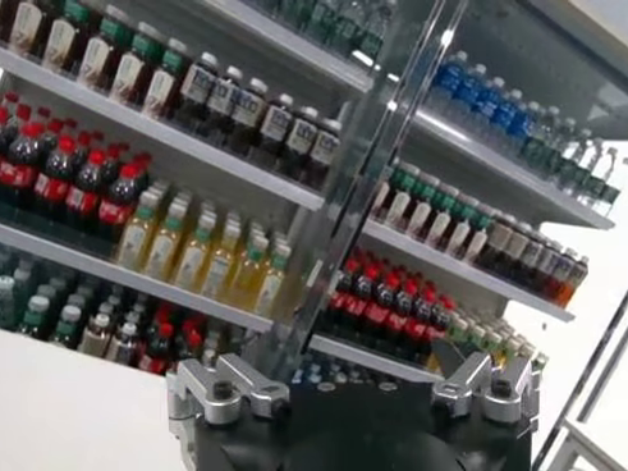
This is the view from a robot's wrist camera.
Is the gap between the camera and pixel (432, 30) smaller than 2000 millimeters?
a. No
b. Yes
b
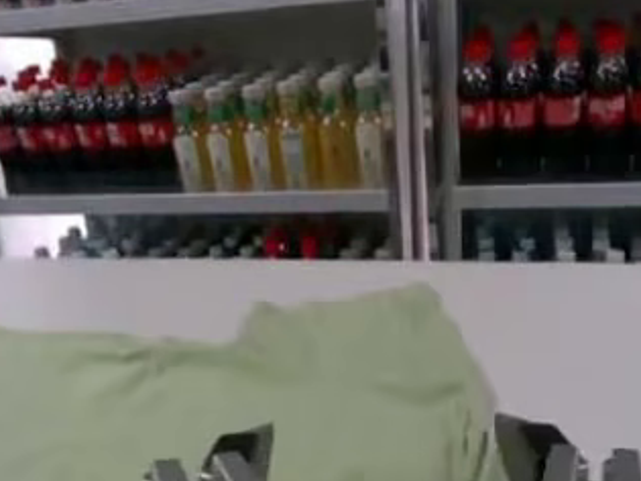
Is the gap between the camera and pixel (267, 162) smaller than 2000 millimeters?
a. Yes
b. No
a
